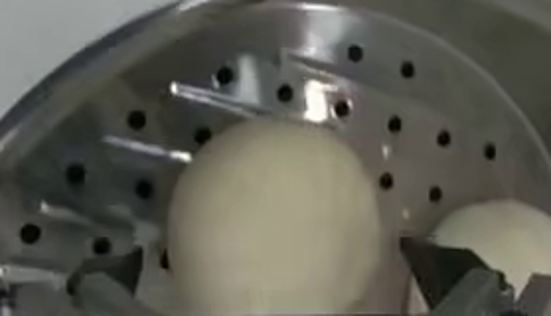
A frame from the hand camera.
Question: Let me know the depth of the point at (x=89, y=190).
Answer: Approximately 8.8 in

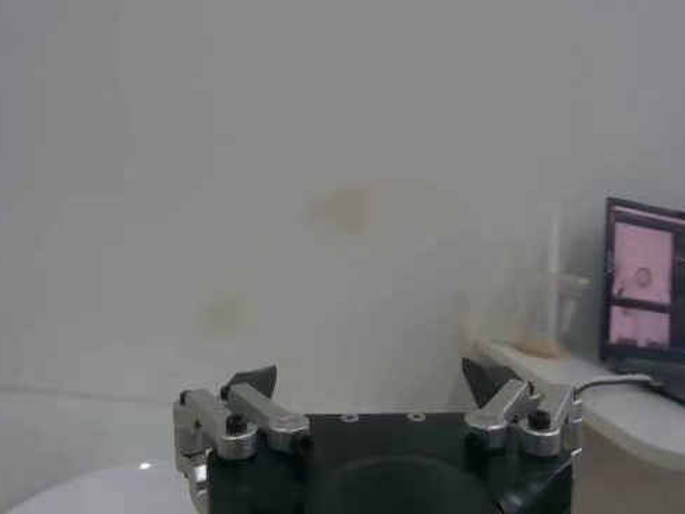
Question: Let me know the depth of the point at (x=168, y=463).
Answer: Approximately 18.8 in

